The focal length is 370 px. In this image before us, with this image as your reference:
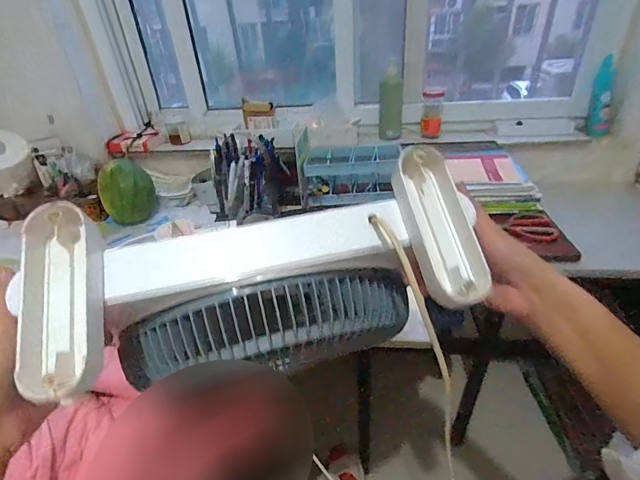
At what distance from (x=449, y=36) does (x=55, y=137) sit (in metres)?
1.38

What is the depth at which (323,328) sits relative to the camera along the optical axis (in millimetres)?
402

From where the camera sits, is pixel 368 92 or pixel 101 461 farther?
pixel 368 92

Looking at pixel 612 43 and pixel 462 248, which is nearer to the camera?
pixel 462 248

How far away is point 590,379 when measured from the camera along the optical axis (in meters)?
0.32

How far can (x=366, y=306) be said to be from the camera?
0.42 meters

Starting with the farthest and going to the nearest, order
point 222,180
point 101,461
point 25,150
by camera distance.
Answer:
1. point 25,150
2. point 222,180
3. point 101,461

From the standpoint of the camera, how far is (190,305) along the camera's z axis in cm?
37.1

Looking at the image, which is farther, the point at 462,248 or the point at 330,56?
the point at 330,56

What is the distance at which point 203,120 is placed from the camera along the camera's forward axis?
1.22 m

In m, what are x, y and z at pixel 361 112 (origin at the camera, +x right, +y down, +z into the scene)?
(0.126, -0.391, 1.137)

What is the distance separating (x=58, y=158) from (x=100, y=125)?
0.16 m

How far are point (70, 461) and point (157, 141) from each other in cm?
93.8

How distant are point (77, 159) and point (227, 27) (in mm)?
647

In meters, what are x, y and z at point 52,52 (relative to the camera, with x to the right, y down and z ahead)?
(-0.786, -0.550, 1.087)

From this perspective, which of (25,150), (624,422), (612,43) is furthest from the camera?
(25,150)

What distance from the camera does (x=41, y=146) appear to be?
1171mm

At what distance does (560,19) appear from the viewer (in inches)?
44.66

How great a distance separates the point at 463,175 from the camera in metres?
0.94

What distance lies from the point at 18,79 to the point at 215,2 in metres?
0.64

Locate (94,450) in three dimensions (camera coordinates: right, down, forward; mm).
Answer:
(-342, 318, 562)

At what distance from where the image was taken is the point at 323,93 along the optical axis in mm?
1145

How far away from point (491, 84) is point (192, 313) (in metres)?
1.33
